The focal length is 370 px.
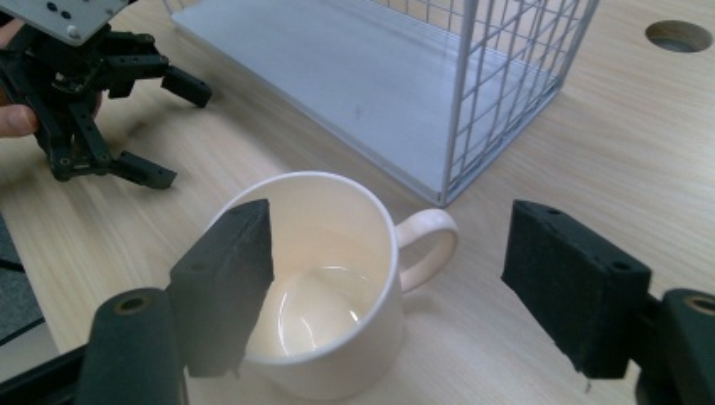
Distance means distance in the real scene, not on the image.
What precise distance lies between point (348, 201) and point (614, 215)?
18.1 cm

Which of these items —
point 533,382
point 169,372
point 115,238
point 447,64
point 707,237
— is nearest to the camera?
point 169,372

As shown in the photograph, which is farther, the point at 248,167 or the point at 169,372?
the point at 248,167

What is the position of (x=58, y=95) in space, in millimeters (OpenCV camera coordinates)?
(-205, -73, 249)

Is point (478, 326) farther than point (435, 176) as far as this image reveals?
No

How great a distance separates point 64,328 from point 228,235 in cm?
23.1

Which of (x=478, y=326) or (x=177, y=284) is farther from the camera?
(x=478, y=326)

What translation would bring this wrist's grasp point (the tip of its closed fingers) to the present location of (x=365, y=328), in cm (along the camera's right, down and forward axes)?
(-0.6, 3.9, 2.0)

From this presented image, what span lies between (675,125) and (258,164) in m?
0.317

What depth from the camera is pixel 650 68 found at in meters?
0.305

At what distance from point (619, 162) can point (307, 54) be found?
0.894 ft

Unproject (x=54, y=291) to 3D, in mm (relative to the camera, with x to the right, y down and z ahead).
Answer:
(-207, 61, 249)

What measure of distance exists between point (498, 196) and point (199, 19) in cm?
38.1

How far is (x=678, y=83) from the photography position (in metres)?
0.292

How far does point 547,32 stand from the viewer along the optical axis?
1.132ft

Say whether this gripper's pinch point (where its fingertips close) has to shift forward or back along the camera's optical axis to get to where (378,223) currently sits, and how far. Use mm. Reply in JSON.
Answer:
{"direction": "forward", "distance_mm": 55}

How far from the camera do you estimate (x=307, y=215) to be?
193mm

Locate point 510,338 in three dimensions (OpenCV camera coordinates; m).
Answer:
(0.085, 0.075, 0.201)

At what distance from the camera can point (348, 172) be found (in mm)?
280

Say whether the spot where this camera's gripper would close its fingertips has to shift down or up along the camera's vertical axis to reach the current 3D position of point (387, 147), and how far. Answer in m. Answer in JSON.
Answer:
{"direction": "up", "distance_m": 0.046}

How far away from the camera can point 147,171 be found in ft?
0.873

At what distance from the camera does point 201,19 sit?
0.415 metres

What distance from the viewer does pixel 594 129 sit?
27.6 cm

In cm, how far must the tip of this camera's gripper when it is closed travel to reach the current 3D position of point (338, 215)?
8.0

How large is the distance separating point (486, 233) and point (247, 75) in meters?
0.275

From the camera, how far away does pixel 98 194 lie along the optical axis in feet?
0.970

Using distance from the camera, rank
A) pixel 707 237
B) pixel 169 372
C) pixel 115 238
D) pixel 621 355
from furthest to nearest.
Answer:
pixel 115 238, pixel 707 237, pixel 621 355, pixel 169 372
